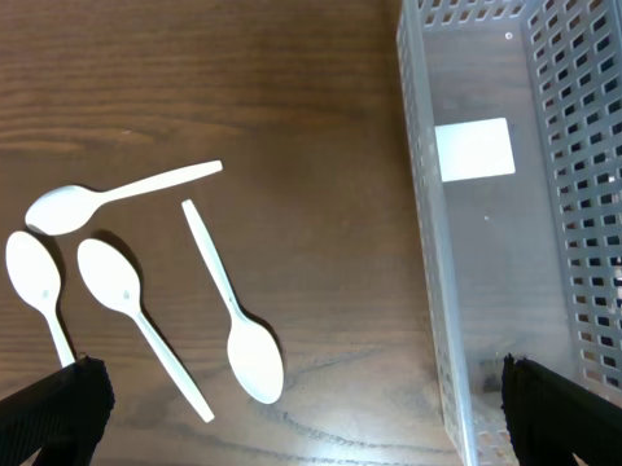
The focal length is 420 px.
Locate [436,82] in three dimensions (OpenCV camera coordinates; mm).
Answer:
(100, -121, 340)

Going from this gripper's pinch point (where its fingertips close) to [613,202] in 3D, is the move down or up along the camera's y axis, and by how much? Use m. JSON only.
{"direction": "up", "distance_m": 0.053}

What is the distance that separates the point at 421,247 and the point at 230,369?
17.6 centimetres

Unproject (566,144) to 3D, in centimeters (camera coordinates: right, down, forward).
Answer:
(18.4, -6.4, 30.5)

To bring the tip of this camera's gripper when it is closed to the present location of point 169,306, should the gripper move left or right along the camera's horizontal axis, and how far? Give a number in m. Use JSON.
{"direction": "left", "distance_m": 0.109}

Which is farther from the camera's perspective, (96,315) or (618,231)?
(96,315)

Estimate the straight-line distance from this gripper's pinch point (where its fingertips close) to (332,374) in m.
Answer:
0.24

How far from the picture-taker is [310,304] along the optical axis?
327mm

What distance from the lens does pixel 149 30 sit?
350 millimetres

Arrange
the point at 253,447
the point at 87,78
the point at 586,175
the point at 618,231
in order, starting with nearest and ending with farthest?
the point at 618,231 < the point at 586,175 < the point at 253,447 < the point at 87,78

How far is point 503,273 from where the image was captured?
32.6 cm

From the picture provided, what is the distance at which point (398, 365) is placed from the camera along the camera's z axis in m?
0.32

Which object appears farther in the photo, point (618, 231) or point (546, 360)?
point (546, 360)

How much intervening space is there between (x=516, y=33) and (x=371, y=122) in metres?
0.14

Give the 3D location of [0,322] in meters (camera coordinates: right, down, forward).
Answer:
(-0.251, 0.073, 0.331)

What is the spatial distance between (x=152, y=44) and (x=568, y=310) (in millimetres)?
394

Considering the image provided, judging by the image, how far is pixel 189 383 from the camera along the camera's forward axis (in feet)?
1.06

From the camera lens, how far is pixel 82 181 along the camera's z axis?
0.34 meters

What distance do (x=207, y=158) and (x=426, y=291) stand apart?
0.666 feet

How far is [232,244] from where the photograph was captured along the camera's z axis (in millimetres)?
333

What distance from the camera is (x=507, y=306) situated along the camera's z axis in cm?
32.4

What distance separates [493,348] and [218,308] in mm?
213

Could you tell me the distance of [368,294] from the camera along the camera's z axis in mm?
327

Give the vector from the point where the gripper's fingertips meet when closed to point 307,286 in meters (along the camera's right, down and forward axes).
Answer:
(0.001, 0.008, 0.234)

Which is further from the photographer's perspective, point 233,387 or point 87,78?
point 87,78

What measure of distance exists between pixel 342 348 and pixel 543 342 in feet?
0.50

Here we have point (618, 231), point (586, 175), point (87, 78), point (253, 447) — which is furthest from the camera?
point (87, 78)
